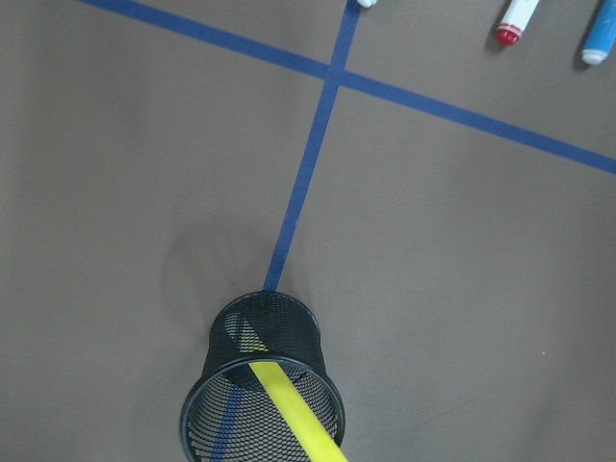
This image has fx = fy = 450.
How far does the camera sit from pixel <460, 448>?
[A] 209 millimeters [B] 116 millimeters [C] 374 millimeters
C
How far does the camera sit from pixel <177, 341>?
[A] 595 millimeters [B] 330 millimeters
B
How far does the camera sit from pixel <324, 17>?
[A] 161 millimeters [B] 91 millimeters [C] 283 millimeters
C
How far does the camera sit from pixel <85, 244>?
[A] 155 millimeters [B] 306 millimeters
B
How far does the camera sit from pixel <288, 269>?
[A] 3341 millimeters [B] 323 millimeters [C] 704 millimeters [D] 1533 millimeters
B
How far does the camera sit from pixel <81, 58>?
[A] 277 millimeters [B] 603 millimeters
A
